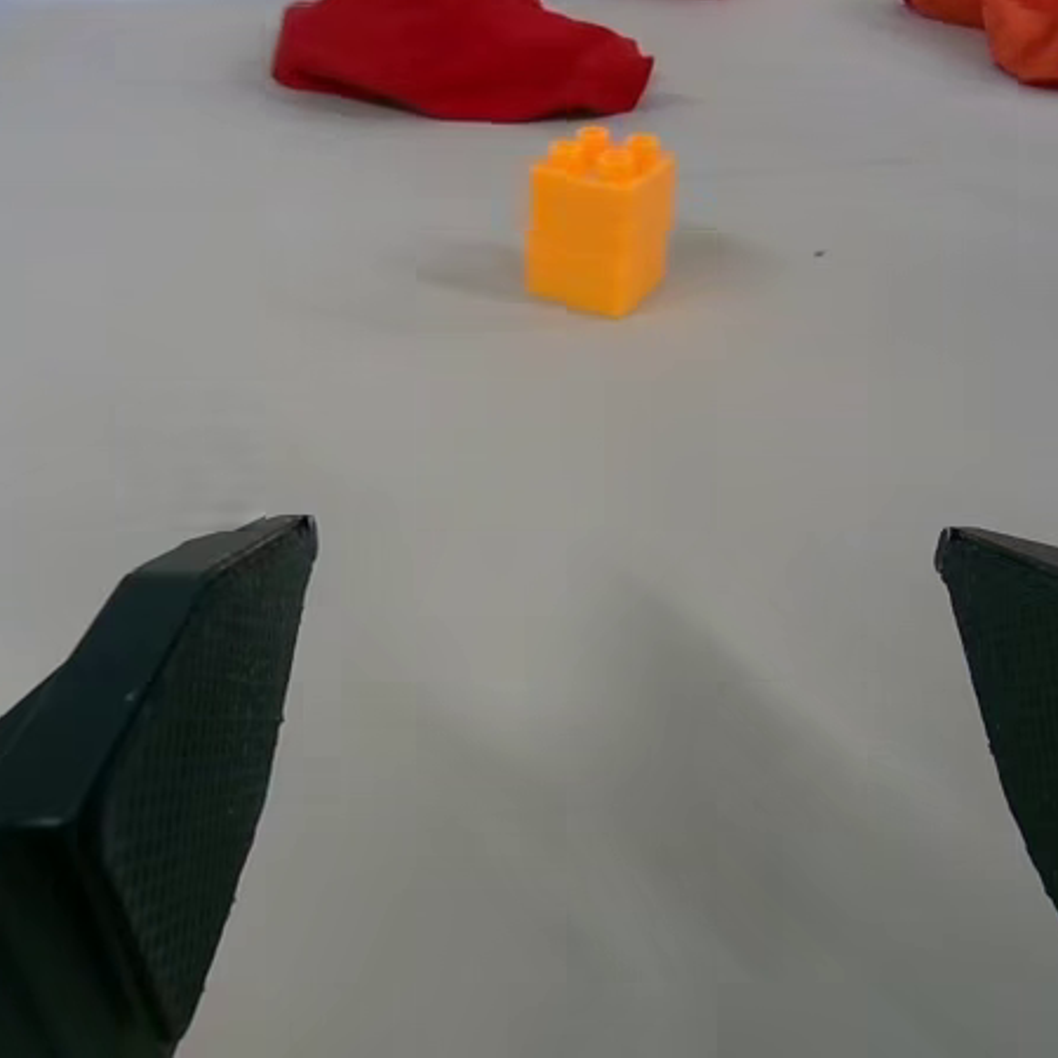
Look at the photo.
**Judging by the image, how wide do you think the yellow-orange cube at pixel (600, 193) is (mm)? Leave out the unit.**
41

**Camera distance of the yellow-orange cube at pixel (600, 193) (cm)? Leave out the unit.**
24.3

